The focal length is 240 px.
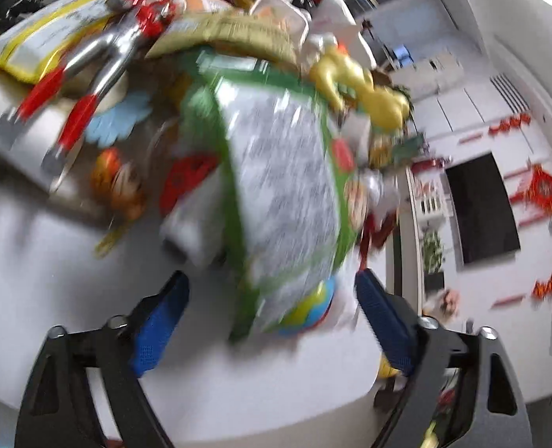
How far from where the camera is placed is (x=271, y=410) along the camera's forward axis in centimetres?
16.5

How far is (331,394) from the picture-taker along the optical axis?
225mm

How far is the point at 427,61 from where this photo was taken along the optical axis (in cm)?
254.6

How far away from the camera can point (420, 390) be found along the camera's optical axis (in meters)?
0.042

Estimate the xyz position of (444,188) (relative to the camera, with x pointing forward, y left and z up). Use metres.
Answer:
(2.251, -1.924, 0.383)

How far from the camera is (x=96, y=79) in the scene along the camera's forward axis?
7.9cm

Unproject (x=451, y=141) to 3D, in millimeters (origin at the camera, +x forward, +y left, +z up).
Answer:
(2340, -2228, 1006)

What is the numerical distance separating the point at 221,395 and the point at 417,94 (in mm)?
4018

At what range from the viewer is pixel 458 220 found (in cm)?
202.2

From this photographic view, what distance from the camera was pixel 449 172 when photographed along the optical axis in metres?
2.256

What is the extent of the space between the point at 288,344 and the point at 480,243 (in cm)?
254.6

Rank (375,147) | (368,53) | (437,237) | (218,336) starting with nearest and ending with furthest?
(218,336) → (375,147) → (368,53) → (437,237)

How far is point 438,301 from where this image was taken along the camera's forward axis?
1.880 metres

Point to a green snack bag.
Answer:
(283, 191)

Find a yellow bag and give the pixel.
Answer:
(36, 42)

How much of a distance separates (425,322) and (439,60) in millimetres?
4151

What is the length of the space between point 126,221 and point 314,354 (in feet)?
0.678

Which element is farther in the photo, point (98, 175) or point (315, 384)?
point (315, 384)

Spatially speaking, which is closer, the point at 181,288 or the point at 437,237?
the point at 181,288
